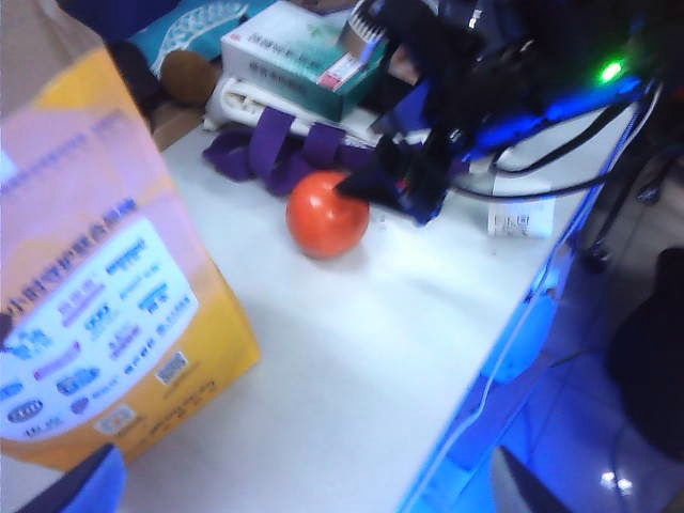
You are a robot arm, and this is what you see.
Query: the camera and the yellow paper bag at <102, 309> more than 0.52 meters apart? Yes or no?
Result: No.
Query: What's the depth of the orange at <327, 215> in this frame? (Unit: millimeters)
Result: 418 millimeters.
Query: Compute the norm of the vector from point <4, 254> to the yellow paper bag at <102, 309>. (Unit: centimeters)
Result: 6.1 centimeters.
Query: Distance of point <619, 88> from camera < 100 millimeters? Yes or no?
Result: No.
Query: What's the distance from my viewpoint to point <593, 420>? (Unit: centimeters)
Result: 113.6 centimeters.
